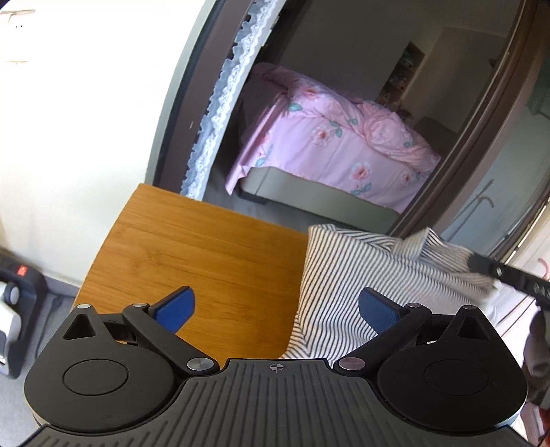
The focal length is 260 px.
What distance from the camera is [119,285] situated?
20.2 cm

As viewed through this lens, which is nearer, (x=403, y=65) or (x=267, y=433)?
(x=267, y=433)

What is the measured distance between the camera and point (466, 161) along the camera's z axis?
640mm

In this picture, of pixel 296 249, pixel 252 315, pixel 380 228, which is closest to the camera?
pixel 252 315

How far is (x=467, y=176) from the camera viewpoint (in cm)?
64.1

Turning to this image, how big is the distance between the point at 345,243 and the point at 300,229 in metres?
1.179

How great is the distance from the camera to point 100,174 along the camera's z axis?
40.1 cm

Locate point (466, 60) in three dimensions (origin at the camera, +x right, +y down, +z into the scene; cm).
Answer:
(231.8, -200.9, 198.7)

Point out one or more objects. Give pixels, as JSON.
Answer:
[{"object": "shirt", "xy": [361, 275]}]

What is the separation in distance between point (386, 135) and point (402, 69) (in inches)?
105.06

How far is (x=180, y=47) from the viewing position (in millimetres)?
298

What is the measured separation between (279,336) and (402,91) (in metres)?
3.690

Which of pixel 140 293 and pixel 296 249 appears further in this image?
pixel 296 249

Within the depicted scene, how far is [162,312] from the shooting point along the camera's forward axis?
0.100 m

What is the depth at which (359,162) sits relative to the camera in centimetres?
124.2

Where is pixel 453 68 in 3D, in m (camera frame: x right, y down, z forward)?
(2.204, -1.949, 2.174)

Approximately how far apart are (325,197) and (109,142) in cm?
116.2

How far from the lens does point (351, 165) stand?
125.3 cm
